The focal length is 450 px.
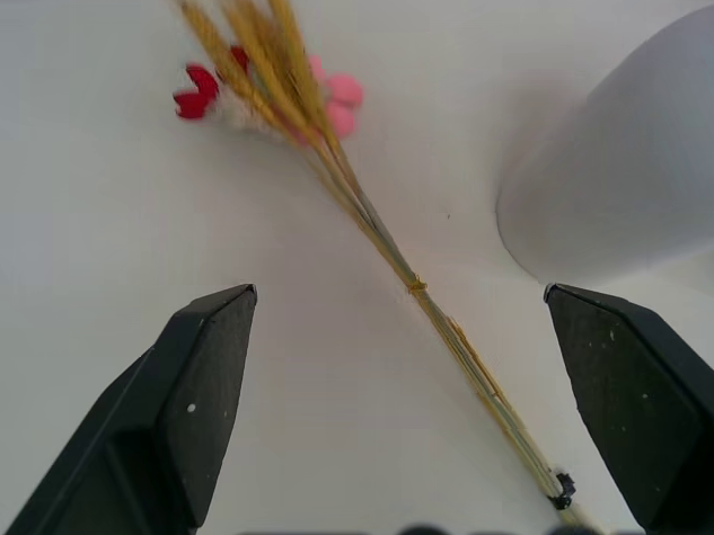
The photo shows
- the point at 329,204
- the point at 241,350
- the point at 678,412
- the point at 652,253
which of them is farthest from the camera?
the point at 329,204

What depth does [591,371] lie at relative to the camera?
0.277 ft

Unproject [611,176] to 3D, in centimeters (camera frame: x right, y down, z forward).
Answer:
(8.9, -3.2, 15.2)

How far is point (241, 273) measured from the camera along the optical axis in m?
0.20

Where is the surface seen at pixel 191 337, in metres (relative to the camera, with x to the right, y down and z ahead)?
(-0.026, 0.011, 0.070)

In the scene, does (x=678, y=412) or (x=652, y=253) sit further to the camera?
(x=652, y=253)

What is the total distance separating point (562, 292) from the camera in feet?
0.31

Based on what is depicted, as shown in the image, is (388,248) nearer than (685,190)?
No

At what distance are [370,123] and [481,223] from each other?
7.9 cm

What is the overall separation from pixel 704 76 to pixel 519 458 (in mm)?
161

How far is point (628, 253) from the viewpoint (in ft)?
0.57

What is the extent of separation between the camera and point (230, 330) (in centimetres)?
8.4

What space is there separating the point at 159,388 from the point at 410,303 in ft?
0.52

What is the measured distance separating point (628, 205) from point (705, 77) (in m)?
0.04

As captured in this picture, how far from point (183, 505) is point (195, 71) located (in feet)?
0.63

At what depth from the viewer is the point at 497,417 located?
198 mm

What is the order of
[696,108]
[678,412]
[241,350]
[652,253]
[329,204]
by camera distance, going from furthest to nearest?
1. [329,204]
2. [652,253]
3. [696,108]
4. [241,350]
5. [678,412]

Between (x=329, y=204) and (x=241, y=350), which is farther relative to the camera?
(x=329, y=204)

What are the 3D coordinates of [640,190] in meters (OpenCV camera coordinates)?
(0.095, -0.026, 0.146)

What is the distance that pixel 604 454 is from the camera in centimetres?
7.9

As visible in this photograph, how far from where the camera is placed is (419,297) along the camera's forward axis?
0.21 meters

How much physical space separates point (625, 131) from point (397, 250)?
0.350 ft

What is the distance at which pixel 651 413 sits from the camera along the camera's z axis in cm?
6.7
